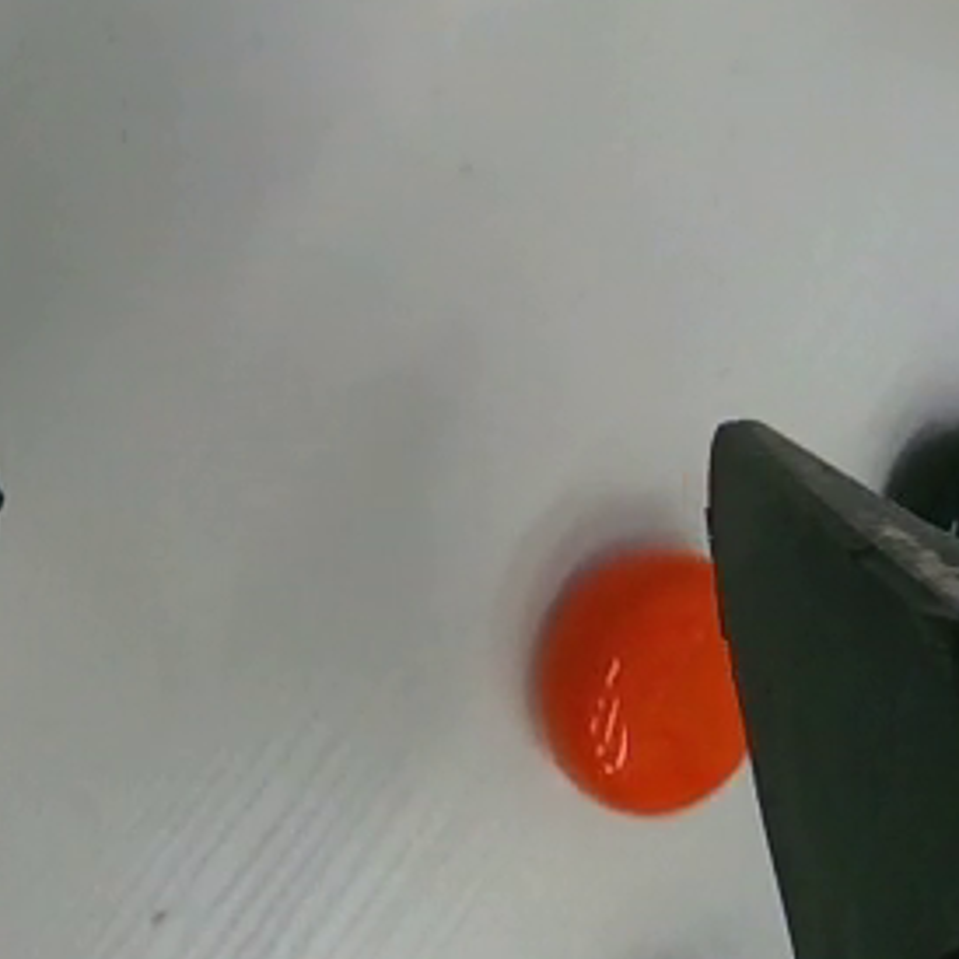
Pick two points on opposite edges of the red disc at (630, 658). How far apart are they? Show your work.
Actual span: about 4.7 cm
Endpoints: (613, 559), (658, 814)
Span in pixels = sqrt((658 - 613)^2 + (814 - 559)^2) = 259 px
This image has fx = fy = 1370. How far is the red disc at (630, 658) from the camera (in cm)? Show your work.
Depth = focal length * actual span / span in pixels = 1370 * 4.7 / 259 = 24.9 cm
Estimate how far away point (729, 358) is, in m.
0.271
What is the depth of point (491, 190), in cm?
23.9
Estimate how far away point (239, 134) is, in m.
0.215
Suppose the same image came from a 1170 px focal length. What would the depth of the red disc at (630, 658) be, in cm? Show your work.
Depth = focal length * actual span / span in pixels = 1170 * 4.7 / 259 = 21.2 cm
